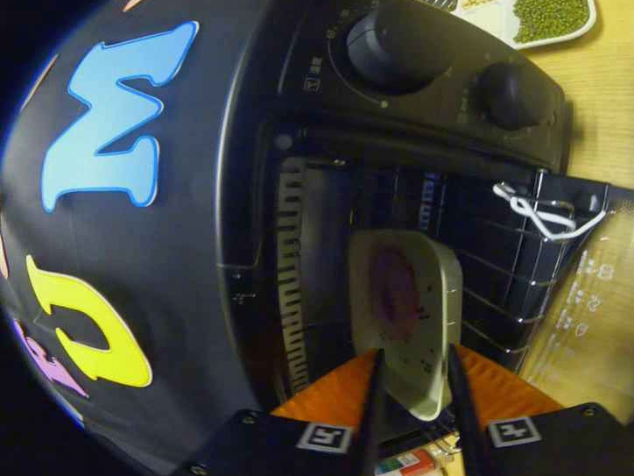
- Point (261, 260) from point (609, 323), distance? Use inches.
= 7.4
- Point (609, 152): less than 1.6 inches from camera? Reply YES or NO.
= NO
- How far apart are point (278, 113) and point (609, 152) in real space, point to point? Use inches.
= 7.0
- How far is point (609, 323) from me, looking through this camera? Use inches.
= 3.4
